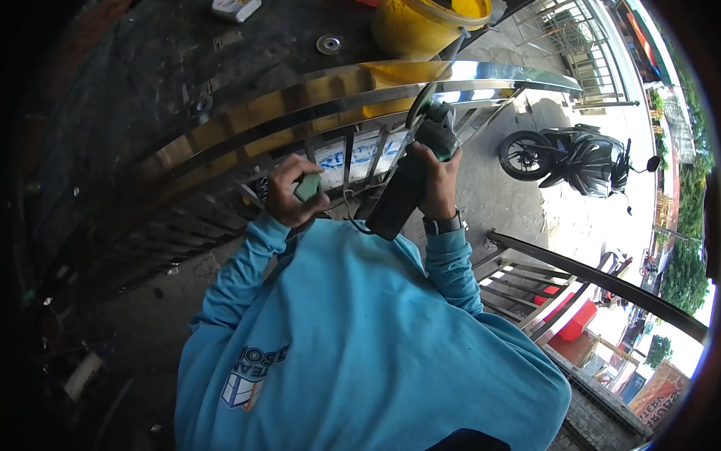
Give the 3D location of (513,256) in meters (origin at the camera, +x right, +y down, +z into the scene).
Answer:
(1.384, 0.283, 1.771)

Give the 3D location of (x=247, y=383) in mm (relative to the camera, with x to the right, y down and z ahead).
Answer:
(-115, 160, 175)

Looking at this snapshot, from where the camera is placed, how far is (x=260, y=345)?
0.224 meters

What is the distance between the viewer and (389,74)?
1.952 ft

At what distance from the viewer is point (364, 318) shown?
10.24 inches

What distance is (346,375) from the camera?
17.9 cm

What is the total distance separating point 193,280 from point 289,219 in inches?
58.39

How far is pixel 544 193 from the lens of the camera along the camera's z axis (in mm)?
1825

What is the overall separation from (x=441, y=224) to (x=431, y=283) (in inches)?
4.50

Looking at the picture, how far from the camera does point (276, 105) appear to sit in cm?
231.8

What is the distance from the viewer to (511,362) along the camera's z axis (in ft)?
0.587

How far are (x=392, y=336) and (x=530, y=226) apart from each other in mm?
2289

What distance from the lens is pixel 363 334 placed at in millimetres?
229

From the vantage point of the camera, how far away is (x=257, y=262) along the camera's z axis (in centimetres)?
35.2

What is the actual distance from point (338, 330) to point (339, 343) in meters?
0.018

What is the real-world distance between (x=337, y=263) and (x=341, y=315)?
130mm

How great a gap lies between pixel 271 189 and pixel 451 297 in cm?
35.4

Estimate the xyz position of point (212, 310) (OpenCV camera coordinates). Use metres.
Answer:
(-0.233, 0.133, 0.295)
